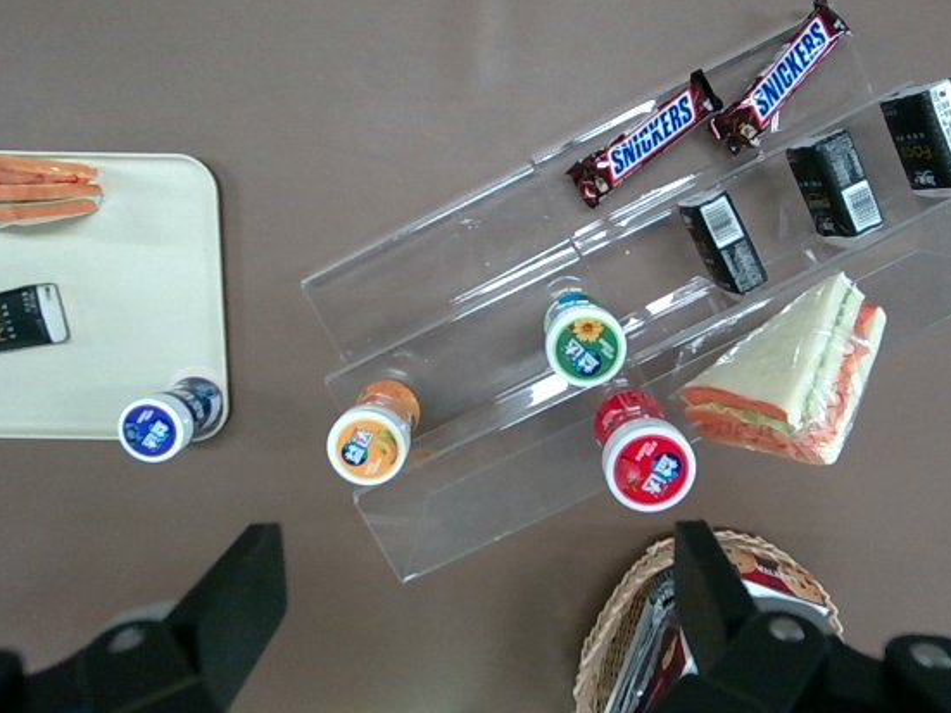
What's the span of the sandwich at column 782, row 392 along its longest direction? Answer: roughly 13.4 centimeters
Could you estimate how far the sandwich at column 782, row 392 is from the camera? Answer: roughly 38.1 centimeters
